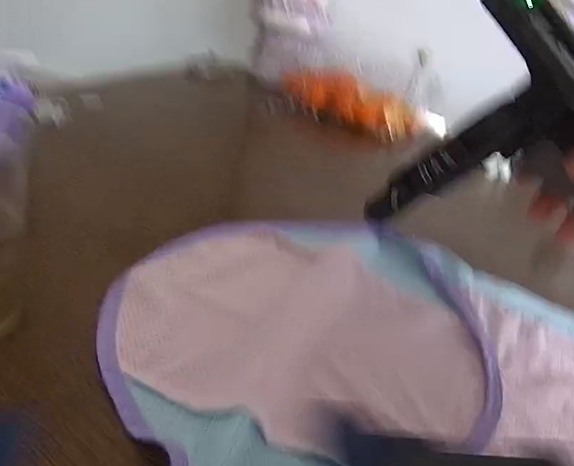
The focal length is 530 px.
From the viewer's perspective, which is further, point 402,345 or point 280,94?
point 280,94

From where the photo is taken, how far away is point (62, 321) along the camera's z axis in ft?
0.995

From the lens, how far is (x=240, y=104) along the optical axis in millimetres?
742

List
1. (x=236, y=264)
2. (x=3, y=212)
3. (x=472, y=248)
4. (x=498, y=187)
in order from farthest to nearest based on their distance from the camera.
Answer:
(x=498, y=187), (x=472, y=248), (x=236, y=264), (x=3, y=212)

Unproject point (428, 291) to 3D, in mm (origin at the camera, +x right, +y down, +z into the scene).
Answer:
(111, 44, 406)

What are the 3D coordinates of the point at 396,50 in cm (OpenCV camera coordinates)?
(18.5, -29.4, 82.5)

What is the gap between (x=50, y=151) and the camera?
51.1cm

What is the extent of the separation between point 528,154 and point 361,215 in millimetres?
253

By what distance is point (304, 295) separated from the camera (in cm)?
37.5

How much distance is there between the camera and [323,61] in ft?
2.557

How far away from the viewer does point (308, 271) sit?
15.78 inches

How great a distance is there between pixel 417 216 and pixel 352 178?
87 mm

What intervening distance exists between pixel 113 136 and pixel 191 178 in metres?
0.130

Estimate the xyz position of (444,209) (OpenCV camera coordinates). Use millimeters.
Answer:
(173, -28, 571)

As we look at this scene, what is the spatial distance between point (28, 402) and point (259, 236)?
23.4 cm

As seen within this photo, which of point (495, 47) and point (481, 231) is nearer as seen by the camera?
point (481, 231)

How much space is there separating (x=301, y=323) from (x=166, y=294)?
91 mm

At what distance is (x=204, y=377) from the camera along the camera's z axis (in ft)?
0.944

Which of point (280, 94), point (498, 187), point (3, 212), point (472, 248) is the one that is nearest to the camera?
point (3, 212)

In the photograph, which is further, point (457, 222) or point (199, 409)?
point (457, 222)

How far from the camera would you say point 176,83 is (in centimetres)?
78.7

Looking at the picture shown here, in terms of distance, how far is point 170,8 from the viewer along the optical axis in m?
1.062

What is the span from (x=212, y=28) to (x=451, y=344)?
87.0 centimetres
